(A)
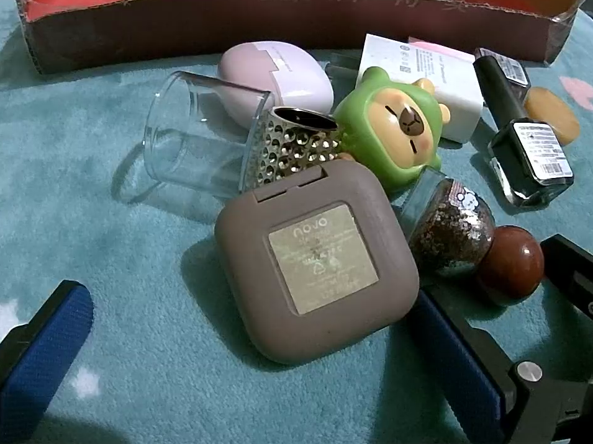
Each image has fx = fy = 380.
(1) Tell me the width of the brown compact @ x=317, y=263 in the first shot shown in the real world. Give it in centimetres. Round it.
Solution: 5 cm
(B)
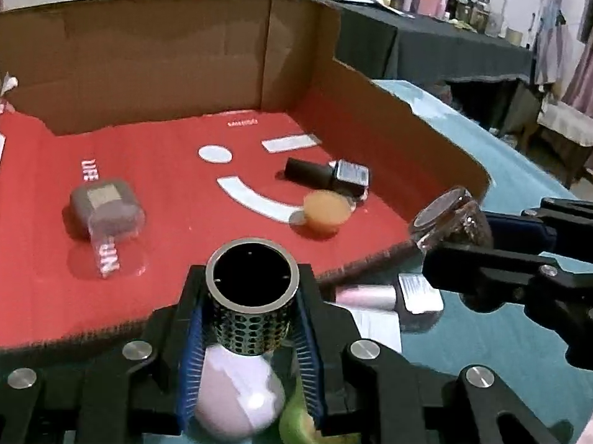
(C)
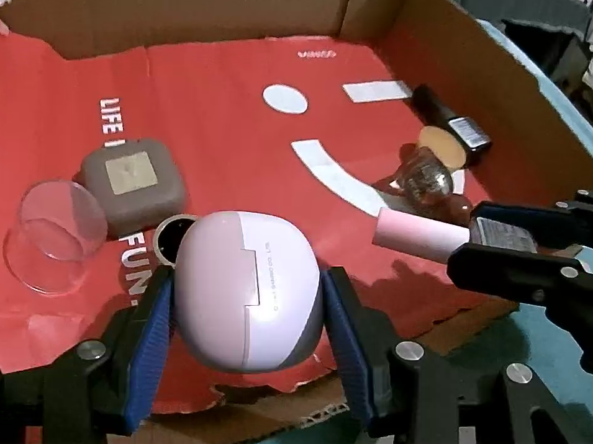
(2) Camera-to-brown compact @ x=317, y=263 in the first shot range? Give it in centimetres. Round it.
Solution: 9 cm
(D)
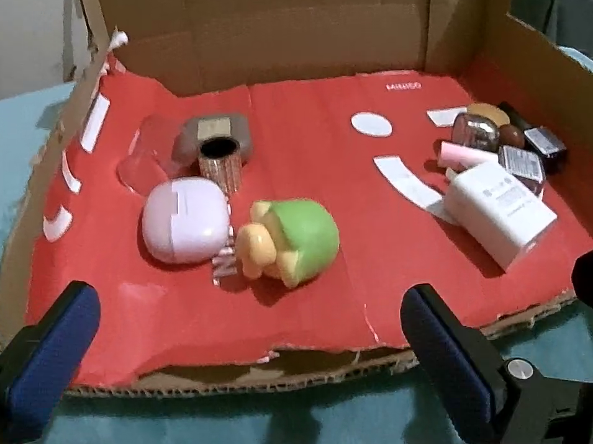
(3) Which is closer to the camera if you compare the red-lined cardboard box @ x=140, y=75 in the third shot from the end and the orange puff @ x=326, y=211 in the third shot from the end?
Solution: the orange puff
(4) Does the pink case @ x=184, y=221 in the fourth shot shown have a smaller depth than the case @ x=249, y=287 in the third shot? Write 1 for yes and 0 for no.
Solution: 0
